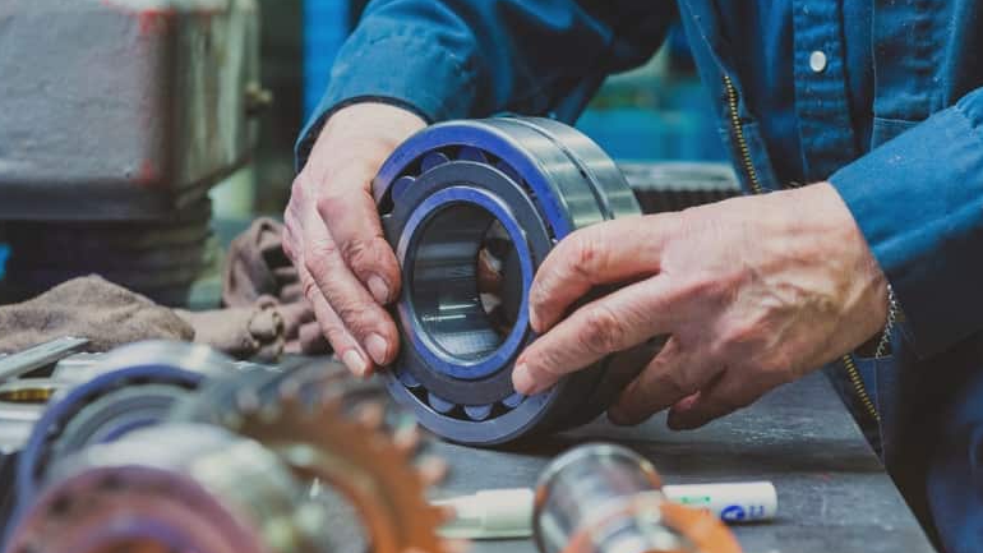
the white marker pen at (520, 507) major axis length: 0.141 metres
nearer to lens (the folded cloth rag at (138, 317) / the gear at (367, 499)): the gear
